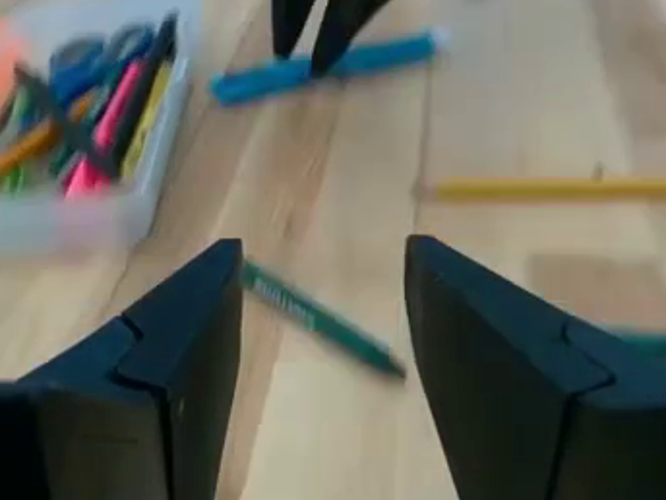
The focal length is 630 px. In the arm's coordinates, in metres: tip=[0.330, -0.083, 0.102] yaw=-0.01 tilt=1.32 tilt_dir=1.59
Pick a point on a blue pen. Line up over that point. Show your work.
Blue pen: at (328, 70)
Where the gripper would land: below the image
Gap right in the image ≈ 0.013 m
Gap up in the image ≈ 0.236 m
Image right, in the arm's axes = (cos(yaw), sin(yaw)) = (cos(-0.01), sin(-0.01)) = (1.000, -0.010)
Image up, in the arm's axes = (-sin(yaw), cos(yaw)) = (0.010, 1.000)
Move = gap right × image right + gap up × image up = 0.013 × (1.000, -0.010) + 0.236 × (0.010, 1.000) = (0.015, 0.236) m
New position = tip + move = (0.330, -0.083) + (0.015, 0.236) = (0.345, 0.153) m
Length of the move = √(0.015² + 0.236²) = 0.236 m
Lined up already (within 0.02 m)? 0.236 ≥ 0.02, so no
